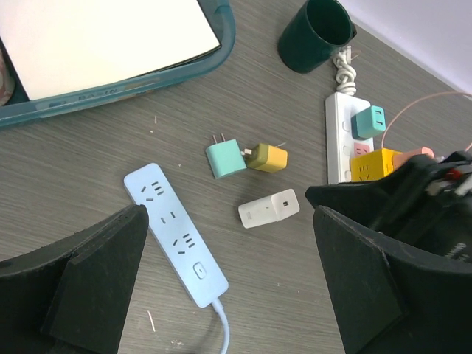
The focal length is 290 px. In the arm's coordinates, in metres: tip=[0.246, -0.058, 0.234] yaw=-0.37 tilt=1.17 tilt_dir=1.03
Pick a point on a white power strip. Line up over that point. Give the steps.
White power strip: at (172, 228)
Going straight down, the gripper lands at: (164, 236)
Error right in the image ≈ 0.008 m
Error up in the image ≈ 0.010 m
Image right, in the arm's axes = (cos(yaw), sin(yaw)) = (cos(-0.37), sin(-0.37)) = (0.932, -0.362)
Image up, in the arm's axes = (-sin(yaw), cos(yaw)) = (0.362, 0.932)
Move = error right · image right + error up · image up = 0.008 · (0.932, -0.362) + 0.010 · (0.362, 0.932) = (0.011, 0.006) m
Target = tip + move = (0.246, -0.058) + (0.011, 0.006) = (0.257, -0.052) m
Distance to move = √(0.011² + 0.006²) = 0.013 m
Lined up before moving (within 0.02 m)? 0.013 < 0.02, so yes
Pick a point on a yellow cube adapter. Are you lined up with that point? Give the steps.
Yellow cube adapter: at (266, 158)
Going straight down, the gripper lands at: (164, 236)
Error right in the image ≈ 0.122 m
Error up in the image ≈ 0.102 m
Image right, in the arm's axes = (cos(yaw), sin(yaw)) = (cos(-0.37), sin(-0.37)) = (0.932, -0.362)
Image up, in the arm's axes = (-sin(yaw), cos(yaw)) = (0.362, 0.932)
Move = error right · image right + error up · image up = 0.122 · (0.932, -0.362) + 0.102 · (0.362, 0.932) = (0.151, 0.051) m
Target = tip + move = (0.246, -0.058) + (0.151, 0.051) = (0.397, -0.007) m
Distance to move = √(0.151² + 0.051²) = 0.159 m
Lined up (within 0.02 m)? 0.159 ≥ 0.02, so no
